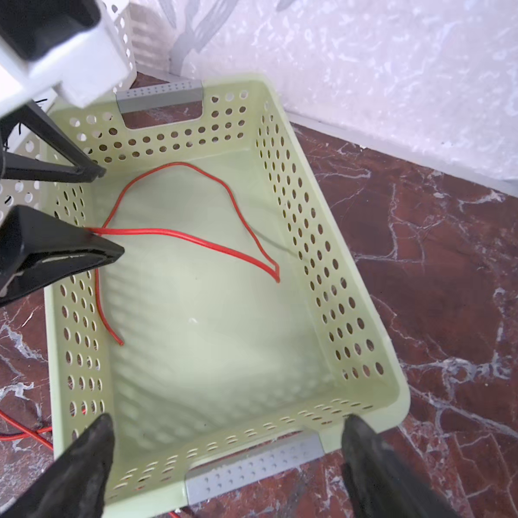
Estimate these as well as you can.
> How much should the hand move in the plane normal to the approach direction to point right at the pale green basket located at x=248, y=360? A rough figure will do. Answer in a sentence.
The sideways and vertical offset from the gripper's axis to the pale green basket located at x=248, y=360 is 2 cm right and 10 cm down.
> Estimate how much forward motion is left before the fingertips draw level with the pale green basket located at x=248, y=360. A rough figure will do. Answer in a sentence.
Along the gripper's pointing direction, the pale green basket lies ahead of the fingertips by 13 cm.
